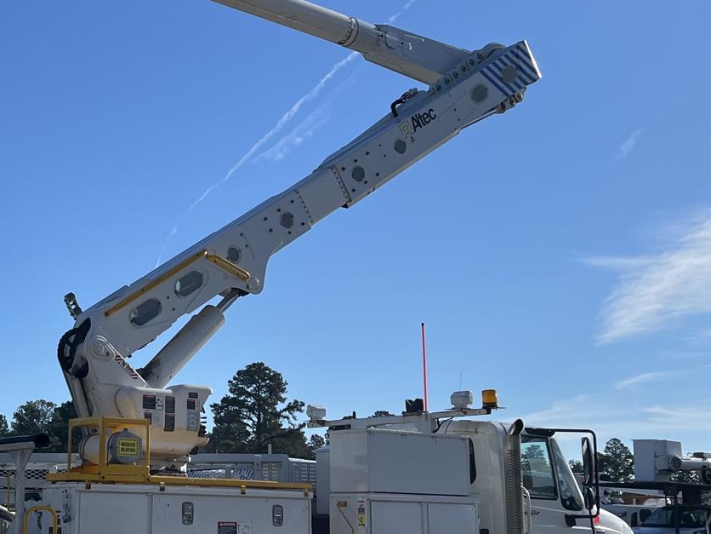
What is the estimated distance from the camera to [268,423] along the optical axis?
5457cm

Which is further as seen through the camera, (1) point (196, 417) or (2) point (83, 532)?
(1) point (196, 417)

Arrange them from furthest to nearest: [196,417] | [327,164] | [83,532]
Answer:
[327,164] → [196,417] → [83,532]

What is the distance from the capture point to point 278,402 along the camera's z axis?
70.7 m

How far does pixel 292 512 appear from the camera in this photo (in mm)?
10035

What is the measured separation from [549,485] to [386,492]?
238 centimetres

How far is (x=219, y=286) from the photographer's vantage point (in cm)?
1180

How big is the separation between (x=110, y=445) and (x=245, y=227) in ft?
11.9

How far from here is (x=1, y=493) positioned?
9917 millimetres

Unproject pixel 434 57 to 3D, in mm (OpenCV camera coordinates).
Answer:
(858, -2362, 14018)

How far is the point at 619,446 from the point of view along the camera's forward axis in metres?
62.8

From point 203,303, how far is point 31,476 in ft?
8.72

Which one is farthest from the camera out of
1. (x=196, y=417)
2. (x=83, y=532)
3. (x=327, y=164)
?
(x=327, y=164)

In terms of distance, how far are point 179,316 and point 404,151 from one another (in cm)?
341

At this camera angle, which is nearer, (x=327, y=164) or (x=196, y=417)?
(x=196, y=417)

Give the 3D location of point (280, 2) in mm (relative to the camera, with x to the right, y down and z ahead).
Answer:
(-763, -2641, 12225)

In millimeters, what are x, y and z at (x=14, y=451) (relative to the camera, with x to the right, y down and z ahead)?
(-2746, 1494, 9645)

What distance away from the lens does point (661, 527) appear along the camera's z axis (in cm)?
2796

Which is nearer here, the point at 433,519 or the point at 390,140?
the point at 433,519

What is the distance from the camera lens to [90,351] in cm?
1066

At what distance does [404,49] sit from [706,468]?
1845cm

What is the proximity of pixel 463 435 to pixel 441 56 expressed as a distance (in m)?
4.45

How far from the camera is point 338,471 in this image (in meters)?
11.1
